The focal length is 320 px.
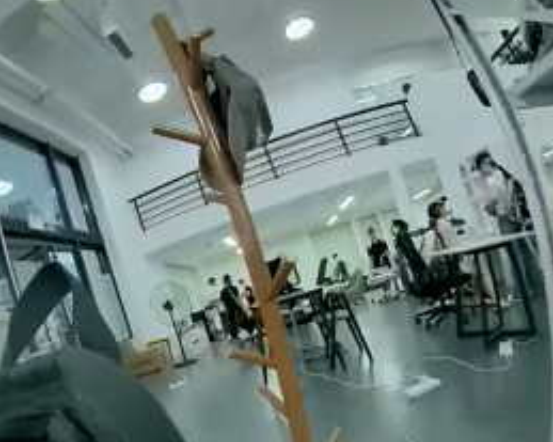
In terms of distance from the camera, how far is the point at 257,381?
9.612 ft

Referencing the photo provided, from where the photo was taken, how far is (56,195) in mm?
4592

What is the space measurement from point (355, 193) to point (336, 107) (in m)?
1.644

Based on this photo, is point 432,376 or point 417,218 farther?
point 417,218

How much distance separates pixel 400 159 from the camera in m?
6.441

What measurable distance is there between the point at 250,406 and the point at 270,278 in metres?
2.228

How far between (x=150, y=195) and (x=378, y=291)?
460.2 cm

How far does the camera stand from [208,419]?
2.189 m

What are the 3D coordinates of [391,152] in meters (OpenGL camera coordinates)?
(2.113, 1.293, -6.471)

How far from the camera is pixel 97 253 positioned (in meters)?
4.981

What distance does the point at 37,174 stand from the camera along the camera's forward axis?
4.319m

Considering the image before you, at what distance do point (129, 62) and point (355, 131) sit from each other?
4.084 meters

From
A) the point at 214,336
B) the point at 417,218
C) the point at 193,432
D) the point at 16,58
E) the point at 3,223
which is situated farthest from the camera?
the point at 417,218

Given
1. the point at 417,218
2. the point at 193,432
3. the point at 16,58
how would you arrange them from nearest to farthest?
the point at 193,432 → the point at 16,58 → the point at 417,218

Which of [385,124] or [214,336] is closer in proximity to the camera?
[214,336]

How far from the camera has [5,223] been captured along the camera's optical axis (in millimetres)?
3097

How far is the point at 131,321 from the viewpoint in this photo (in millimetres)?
4986

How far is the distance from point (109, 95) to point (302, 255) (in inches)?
175.48

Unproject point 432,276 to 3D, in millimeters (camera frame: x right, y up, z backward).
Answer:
(1590, -469, -3370)

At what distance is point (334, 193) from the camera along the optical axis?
649.6 centimetres

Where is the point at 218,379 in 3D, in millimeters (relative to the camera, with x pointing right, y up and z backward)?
(-580, -1762, -3335)

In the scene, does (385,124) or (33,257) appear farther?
(385,124)

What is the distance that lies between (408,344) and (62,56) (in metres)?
5.689
